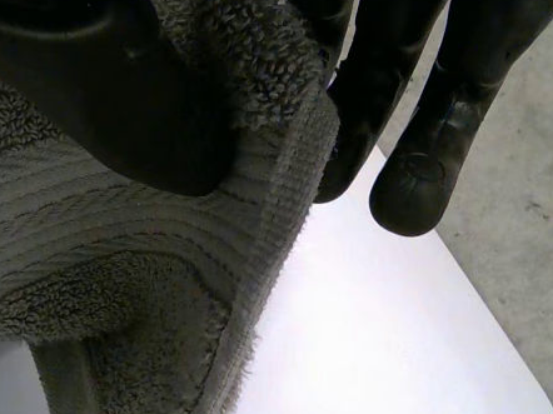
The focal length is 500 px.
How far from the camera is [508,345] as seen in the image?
1.934ft

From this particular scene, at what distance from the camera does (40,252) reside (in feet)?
0.448

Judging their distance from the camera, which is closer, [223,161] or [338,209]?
[223,161]

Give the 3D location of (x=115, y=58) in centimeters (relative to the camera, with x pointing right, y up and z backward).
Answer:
(-2.1, 1.9, -6.5)

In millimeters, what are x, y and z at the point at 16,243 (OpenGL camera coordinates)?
(-73, -10, -134)

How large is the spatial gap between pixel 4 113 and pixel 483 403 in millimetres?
448

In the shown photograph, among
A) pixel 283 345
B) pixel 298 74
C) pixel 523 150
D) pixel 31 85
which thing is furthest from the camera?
pixel 523 150

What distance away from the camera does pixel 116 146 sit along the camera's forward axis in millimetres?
77

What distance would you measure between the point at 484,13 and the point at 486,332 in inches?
19.86

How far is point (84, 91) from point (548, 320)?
637 millimetres

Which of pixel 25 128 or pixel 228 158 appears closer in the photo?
pixel 228 158

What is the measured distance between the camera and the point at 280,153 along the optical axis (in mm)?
90

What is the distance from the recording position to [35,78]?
0.062m

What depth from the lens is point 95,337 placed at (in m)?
0.145

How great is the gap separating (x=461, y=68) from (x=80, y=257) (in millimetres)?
115

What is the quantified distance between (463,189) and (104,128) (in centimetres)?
58.3

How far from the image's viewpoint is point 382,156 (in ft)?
2.055

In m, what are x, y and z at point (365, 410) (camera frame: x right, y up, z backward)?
(0.056, -0.127, -0.302)

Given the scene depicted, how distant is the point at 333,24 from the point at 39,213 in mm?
101

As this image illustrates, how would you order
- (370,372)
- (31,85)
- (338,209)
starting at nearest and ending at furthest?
1. (31,85)
2. (370,372)
3. (338,209)

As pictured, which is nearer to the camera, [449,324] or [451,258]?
[449,324]

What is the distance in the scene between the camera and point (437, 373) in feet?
1.313

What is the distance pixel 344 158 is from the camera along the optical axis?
0.142 m
